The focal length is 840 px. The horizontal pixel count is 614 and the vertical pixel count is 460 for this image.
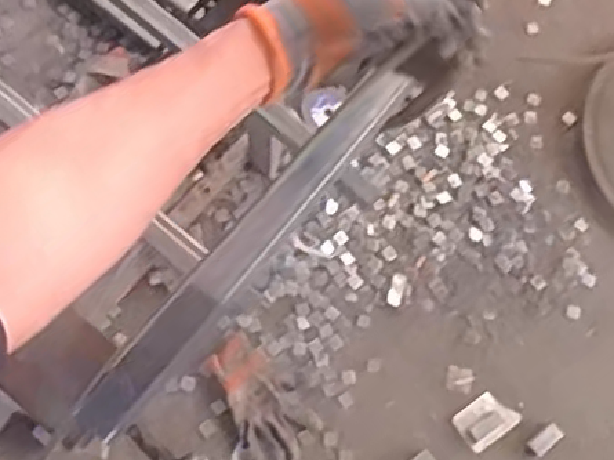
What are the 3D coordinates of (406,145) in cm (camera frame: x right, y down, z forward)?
(18.9, -16.0, 160.3)

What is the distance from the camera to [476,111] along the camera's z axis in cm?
164.6

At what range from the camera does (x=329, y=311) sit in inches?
58.76

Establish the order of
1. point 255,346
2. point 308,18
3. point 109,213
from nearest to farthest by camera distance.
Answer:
1. point 109,213
2. point 308,18
3. point 255,346

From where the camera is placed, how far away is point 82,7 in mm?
1646

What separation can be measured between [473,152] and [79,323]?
3.645ft

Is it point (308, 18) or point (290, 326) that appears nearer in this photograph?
point (308, 18)

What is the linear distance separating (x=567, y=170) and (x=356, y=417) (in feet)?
2.026

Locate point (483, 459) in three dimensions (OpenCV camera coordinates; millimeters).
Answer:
(299, 388, 1445)

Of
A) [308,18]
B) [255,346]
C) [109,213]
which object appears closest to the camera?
[109,213]

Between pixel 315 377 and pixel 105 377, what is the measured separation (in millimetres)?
909

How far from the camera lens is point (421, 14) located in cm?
54.2

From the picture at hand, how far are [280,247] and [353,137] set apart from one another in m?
0.866

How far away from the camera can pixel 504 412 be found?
1.471 m

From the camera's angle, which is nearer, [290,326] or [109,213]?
[109,213]

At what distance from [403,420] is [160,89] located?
3.609ft

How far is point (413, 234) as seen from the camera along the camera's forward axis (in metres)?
1.543

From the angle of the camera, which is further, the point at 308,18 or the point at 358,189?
the point at 358,189

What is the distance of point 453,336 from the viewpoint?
149.9cm

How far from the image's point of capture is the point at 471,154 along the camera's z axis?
160.9cm

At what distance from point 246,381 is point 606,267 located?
27.38 inches

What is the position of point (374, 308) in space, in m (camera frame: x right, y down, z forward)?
(0.120, 0.140, 1.507)

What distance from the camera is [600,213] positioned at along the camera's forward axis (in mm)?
1596
